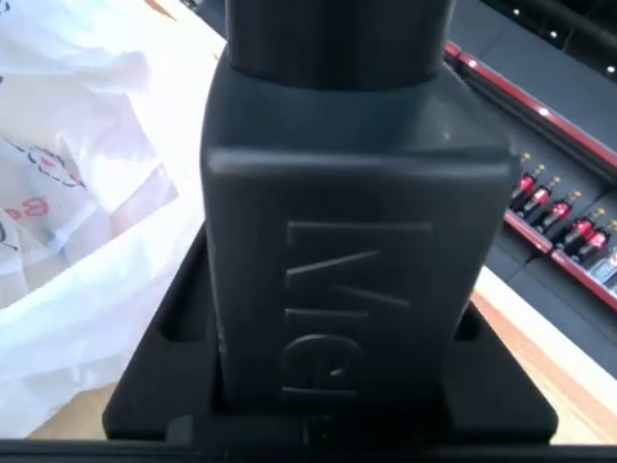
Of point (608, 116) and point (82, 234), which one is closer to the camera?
point (82, 234)

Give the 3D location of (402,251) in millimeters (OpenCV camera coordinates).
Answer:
(12, 3, 55)

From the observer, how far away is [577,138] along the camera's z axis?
5.615 ft

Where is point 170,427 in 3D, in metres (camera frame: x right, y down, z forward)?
(-0.021, 0.029, 0.061)

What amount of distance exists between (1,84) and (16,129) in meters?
0.04

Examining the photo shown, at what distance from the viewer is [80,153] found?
1.115 feet

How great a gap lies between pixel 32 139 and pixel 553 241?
6.006ft

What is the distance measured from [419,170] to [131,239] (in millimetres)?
131

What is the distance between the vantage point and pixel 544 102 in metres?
1.79

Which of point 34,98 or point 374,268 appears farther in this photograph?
point 34,98

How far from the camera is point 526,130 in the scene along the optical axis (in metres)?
1.87

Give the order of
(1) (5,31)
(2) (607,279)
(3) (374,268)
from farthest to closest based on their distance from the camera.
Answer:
1. (2) (607,279)
2. (1) (5,31)
3. (3) (374,268)

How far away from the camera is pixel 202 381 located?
0.07 meters

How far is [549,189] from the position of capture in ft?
5.82

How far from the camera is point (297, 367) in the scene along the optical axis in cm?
6.8

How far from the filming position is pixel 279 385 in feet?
0.23

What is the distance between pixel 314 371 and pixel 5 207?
270 mm

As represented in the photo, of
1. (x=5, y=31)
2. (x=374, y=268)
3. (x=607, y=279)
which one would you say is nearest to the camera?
(x=374, y=268)

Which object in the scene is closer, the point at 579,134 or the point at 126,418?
the point at 126,418

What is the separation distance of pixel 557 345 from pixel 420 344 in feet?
1.03

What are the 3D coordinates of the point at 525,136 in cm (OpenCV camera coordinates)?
(93.1, -40.8, 189.3)

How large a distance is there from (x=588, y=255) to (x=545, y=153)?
1.489 feet

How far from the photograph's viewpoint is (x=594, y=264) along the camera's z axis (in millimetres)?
1645
